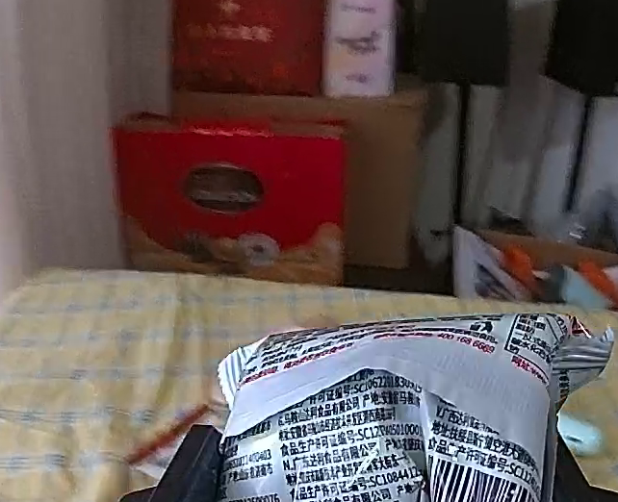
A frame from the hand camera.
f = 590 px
[request] Could you estimate how far the silver snack packet near [391, 455] is from the camera? Reply in plain English.
[reply] 3.6 inches or so.
[request] Give me the range from the camera to the surface at [268, 446]. Reply in plain English.
[reply] The surface at [268, 446] sits about 3.9 inches away.
[request] Estimate the depth separation of the surface at [486, 162] relative to the worktop near [11, 436]. Reply in plain English.
[reply] The surface at [486, 162] is farther by 33.2 inches.
[request] If I'm looking through this camera, how far away is the surface at [224, 305]? Reply in plain English.
[reply] Maybe 20.3 inches.
[request] I'm trying to figure out how much farther back the surface at [258, 6] is than the surface at [4, 245]. Any idea? Reply in plain English.
[reply] Around 9.7 inches deeper.
[request] I need to know which is nearer the camera, the surface at [342, 32] or the surface at [41, 23]. Reply in plain English.
[reply] The surface at [41, 23], it seems.
